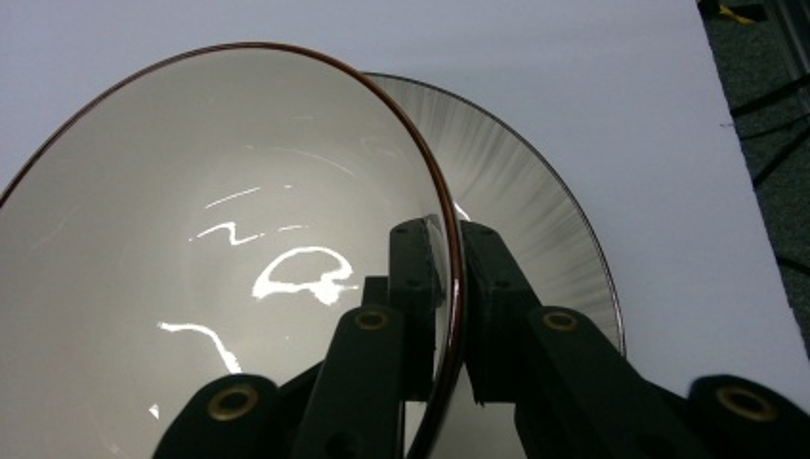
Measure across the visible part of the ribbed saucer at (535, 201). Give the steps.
Actual size ≈ 10.2 cm
Edges: (391, 75), (620, 308)
Size in pixels = √((620 − 391)² + (308 − 75)²) = 327 px
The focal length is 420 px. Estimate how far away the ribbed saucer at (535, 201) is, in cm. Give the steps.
Distance = focal length × actual size ÷ size in pixels = 420 × 10.2 ÷ 327 = 13.1 cm
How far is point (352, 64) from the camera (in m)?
0.186
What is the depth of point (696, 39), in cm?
16.5
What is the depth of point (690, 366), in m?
0.128
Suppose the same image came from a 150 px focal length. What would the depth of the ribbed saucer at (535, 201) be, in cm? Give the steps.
Distance = focal length × actual size ÷ size in pixels = 150 × 10.2 ÷ 327 = 4.7 cm
